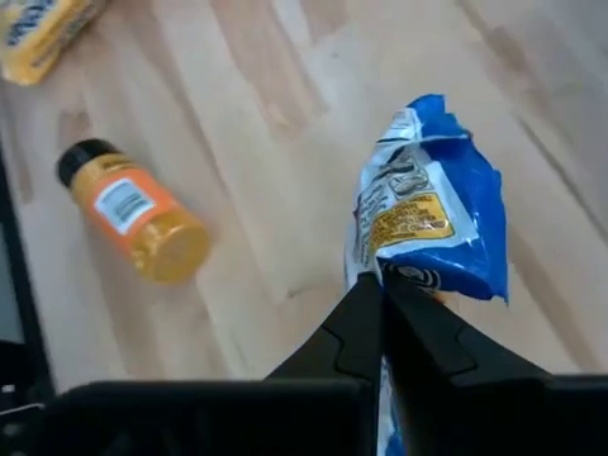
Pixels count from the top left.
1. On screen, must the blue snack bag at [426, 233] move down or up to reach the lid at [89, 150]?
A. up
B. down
A.
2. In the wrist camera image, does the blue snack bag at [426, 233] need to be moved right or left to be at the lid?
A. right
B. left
B.
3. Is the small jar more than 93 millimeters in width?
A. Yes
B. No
B.
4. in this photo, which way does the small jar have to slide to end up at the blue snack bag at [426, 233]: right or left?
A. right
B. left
A.
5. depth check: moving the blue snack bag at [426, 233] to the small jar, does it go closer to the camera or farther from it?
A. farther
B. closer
A.
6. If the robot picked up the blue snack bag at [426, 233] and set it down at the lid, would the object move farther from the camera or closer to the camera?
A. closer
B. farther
B.
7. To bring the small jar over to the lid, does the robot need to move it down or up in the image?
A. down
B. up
B.
